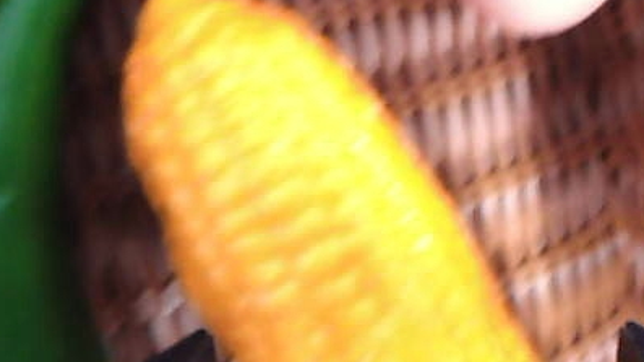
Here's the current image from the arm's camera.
### Which word, left or right, makes 'the long green pepper seen at (2, 187) is not to the ___ of the gripper' true from the camera's view?
1: left 2: right
2

### If the camera had to face the long green pepper seen at (2, 187) squarely, which way would it rotate, left or right?
1: right 2: left
2

